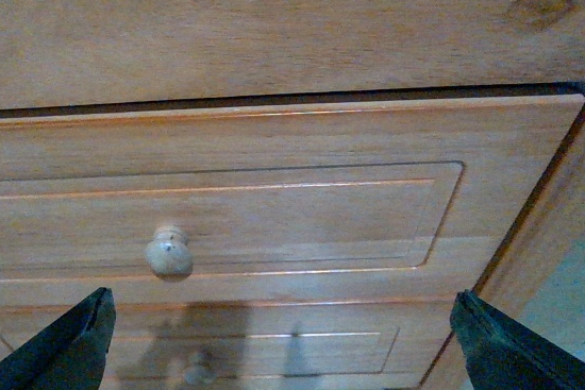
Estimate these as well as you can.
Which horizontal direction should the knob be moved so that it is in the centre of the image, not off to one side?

right

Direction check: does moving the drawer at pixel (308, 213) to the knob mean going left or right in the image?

left

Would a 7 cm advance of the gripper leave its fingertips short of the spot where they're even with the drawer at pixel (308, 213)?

yes

